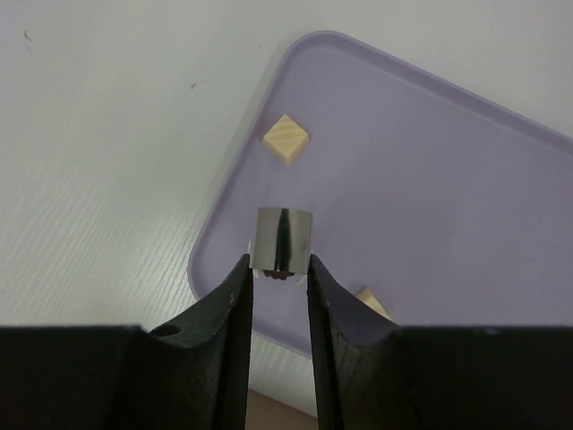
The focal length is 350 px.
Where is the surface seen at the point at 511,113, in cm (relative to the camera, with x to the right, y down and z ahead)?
(17.0, -7.7, 25.9)

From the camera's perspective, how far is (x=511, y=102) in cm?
26.8

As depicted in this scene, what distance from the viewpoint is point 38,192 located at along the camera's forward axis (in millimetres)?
251

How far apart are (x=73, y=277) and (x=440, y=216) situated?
10.63 inches

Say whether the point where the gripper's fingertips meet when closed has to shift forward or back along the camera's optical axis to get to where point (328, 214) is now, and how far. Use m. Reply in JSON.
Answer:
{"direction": "forward", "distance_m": 0.107}

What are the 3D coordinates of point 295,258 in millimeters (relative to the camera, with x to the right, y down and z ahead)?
(4, 16, 132)

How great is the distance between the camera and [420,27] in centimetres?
27.0

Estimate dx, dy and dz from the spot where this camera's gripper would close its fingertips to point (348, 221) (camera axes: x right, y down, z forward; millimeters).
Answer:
(49, -17, 107)

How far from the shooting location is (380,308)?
0.787 feet

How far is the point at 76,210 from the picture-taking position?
25.1 centimetres

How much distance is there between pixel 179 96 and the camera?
0.260m

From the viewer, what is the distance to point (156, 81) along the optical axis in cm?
26.0

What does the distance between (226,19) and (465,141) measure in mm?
204

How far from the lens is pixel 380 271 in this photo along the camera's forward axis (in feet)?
0.834

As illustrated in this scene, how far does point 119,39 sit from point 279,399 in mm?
290

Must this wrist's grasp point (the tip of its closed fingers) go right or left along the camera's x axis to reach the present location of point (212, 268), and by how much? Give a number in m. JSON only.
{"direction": "left", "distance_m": 0.049}

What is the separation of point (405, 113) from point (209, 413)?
0.251m

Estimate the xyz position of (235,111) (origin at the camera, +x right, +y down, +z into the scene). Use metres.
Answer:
(-0.036, -0.078, 0.260)

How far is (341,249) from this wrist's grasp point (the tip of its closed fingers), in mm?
114

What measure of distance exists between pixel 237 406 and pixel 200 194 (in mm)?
186

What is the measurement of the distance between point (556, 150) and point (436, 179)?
97mm

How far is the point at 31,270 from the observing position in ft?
0.810
